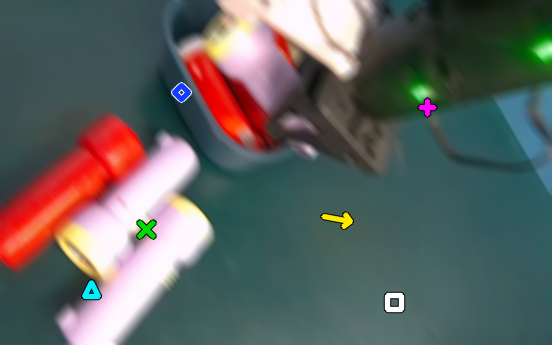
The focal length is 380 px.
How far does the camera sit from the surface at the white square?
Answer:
approximately 42.7 centimetres
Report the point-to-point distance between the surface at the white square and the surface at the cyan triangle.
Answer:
approximately 30.1 centimetres
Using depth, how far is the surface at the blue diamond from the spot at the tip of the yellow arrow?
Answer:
approximately 22.0 centimetres
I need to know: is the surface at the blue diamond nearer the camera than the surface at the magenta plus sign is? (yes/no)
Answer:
no
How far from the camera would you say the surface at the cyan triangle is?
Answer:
approximately 29.6 centimetres
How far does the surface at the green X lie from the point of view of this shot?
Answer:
approximately 30.8 centimetres
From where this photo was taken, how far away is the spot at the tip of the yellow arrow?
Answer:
approximately 42.7 centimetres
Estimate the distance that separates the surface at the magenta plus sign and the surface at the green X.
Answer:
approximately 22.3 centimetres
